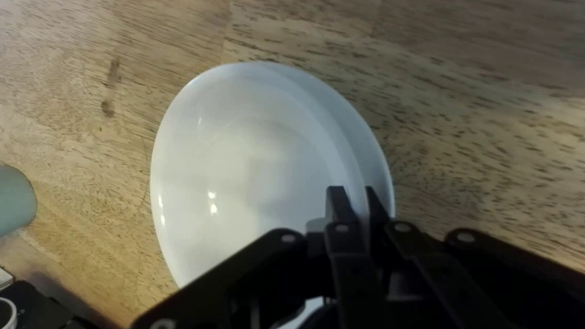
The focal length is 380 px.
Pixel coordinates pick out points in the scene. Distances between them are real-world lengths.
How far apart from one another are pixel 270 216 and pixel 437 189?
0.295ft

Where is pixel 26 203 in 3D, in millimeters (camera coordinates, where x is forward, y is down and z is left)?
(329, 34, 233)

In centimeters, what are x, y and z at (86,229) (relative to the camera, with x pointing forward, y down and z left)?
(31.6, 5.5, 17.3)

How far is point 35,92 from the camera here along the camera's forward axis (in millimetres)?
299

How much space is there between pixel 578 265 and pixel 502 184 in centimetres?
4.7

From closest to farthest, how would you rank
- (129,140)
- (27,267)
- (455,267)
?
(455,267) → (129,140) → (27,267)

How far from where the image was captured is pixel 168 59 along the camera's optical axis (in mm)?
237

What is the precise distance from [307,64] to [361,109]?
0.122 feet

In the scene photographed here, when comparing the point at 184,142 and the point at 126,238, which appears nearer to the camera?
the point at 184,142

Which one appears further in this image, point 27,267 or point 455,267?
point 27,267

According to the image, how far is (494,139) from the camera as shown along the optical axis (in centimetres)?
17.3

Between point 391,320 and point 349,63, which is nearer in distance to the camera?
point 391,320

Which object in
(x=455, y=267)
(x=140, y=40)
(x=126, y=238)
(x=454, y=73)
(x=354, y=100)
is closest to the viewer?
(x=455, y=267)

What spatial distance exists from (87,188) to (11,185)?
79 millimetres

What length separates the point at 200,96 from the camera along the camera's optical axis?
0.197m

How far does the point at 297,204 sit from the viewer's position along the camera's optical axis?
20.7cm

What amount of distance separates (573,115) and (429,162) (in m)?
0.059

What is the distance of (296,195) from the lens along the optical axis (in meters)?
0.206

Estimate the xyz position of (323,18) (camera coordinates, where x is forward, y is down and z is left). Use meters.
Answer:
(0.191, -0.073, -0.015)

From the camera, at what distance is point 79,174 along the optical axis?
11.89 inches

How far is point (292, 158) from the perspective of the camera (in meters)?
0.202

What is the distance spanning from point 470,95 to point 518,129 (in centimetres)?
2.5

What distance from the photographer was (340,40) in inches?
7.48
